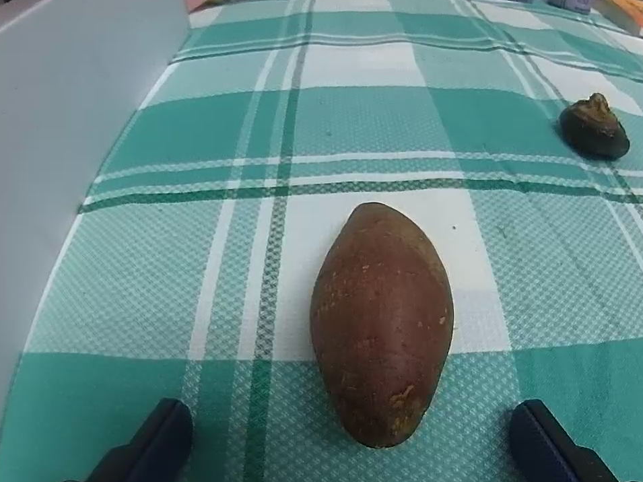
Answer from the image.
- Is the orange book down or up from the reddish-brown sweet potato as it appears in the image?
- up
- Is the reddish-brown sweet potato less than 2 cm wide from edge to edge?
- no
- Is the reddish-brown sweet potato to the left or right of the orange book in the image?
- left
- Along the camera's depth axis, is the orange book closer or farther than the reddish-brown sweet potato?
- farther
